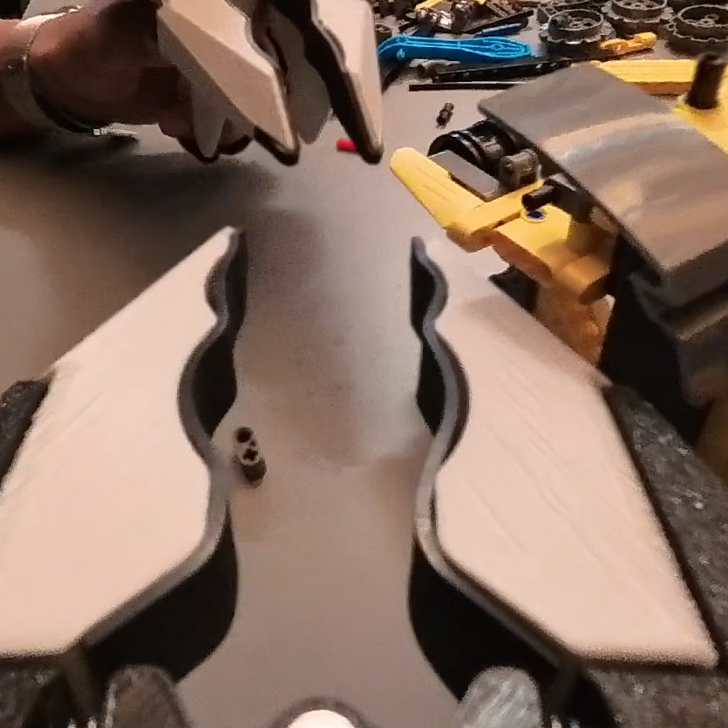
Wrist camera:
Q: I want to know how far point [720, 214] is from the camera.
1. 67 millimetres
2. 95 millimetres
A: 2
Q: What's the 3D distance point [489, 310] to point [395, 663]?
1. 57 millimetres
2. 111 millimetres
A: 2
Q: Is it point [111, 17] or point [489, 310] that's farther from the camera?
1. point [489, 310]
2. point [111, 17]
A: 2
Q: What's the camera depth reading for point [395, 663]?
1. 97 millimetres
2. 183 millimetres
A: 2
